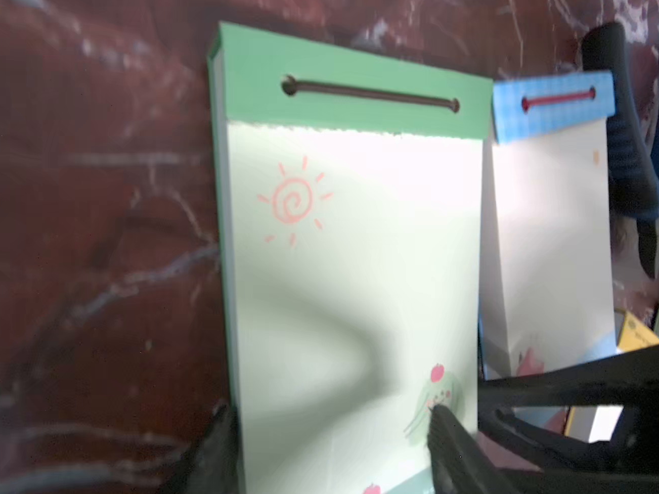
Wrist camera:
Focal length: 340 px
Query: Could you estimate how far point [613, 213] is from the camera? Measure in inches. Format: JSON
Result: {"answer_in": 8.4}
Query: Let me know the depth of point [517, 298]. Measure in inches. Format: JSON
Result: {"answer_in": 5.6}
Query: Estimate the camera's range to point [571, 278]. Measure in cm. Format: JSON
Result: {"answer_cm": 16.1}
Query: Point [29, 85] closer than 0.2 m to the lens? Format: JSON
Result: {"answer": true}
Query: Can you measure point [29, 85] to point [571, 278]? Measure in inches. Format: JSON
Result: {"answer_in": 8.1}
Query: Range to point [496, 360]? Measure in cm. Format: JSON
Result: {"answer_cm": 14.9}
